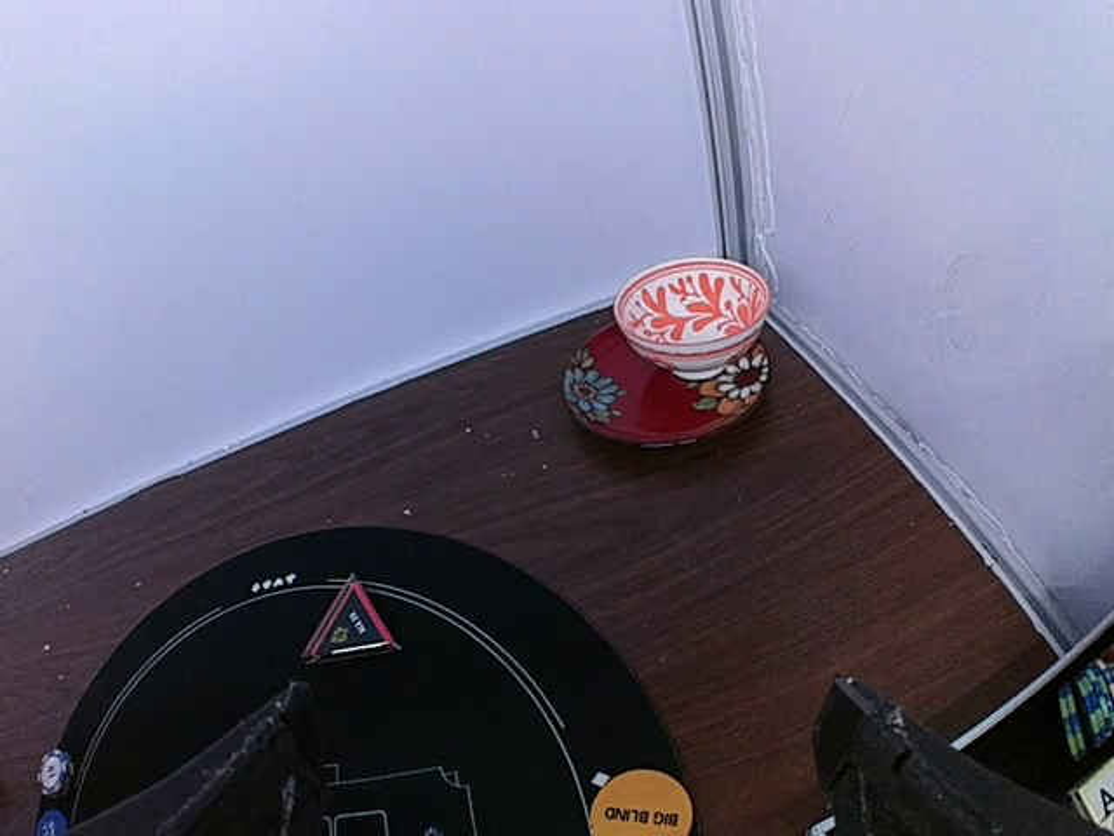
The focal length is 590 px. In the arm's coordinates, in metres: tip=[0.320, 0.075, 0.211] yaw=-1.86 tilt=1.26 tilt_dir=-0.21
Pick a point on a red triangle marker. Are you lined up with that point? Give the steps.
Red triangle marker: pixel (354, 631)
Going straight down, the gripper lands: below the picture
Offset right in the picture ≈ -0.189 m
Offset up in the picture ≈ 0.131 m
Picture right, in the arm's axes = (cos(yaw), sin(yaw)) = (cos(-1.86), sin(-1.86)) = (-0.285, -0.958)
Picture up, in the arm's axes = (-sin(yaw), cos(yaw)) = (0.958, -0.285)
Move = offset right * picture right + offset up * picture up = -0.189 * (-0.285, -0.958) + 0.131 * (0.958, -0.285) = (0.179, 0.144) m
Target = tip + move = (0.320, 0.075) + (0.179, 0.144) = (0.499, 0.219) m
Distance to move = sqrt(0.179^2 + 0.144^2) = 0.230 m
Lined up (within 0.02 m)? 0.230 >= 0.02, so no
